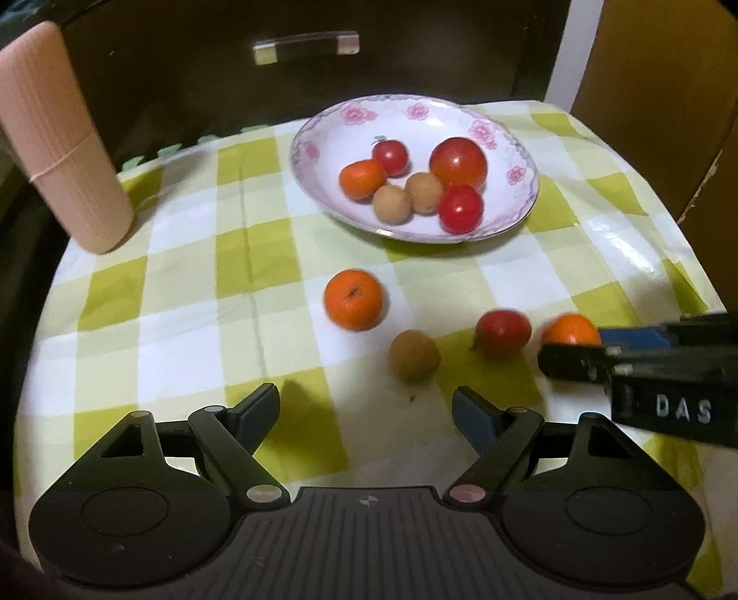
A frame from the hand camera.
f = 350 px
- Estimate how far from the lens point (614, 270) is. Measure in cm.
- 22.3 cm
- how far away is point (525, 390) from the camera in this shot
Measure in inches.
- 7.1 in
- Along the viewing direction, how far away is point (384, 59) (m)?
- 0.267 m
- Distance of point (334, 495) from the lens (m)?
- 0.062 m
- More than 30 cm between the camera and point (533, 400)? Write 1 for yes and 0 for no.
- 0
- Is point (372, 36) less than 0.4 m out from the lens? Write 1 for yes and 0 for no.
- 1
